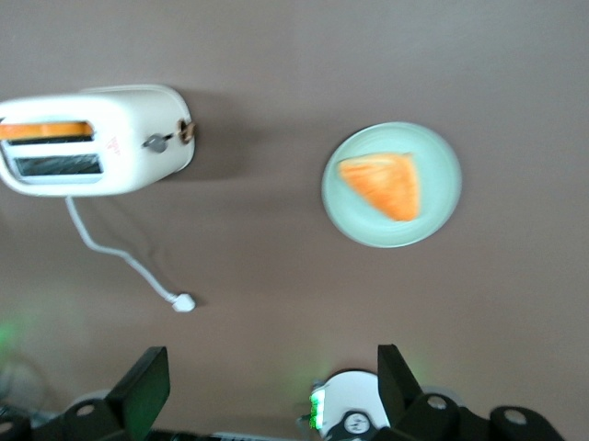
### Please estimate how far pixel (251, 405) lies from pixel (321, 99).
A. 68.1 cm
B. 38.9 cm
A. 68.1 cm

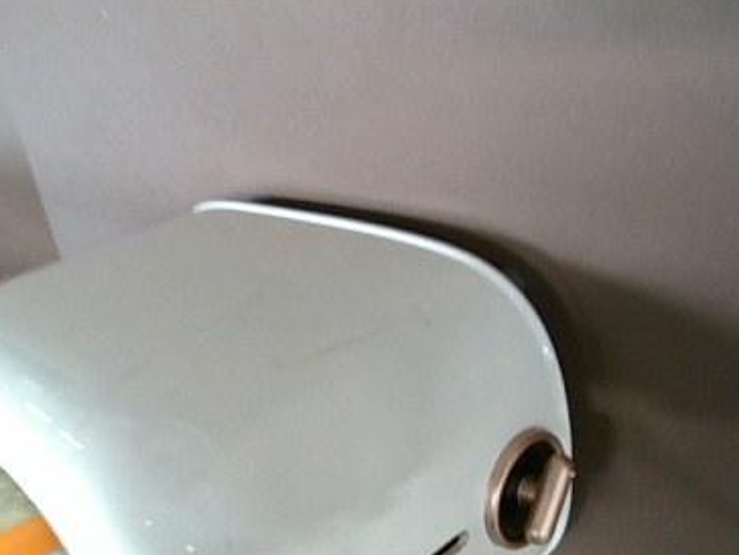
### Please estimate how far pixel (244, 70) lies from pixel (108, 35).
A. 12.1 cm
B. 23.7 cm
A. 12.1 cm

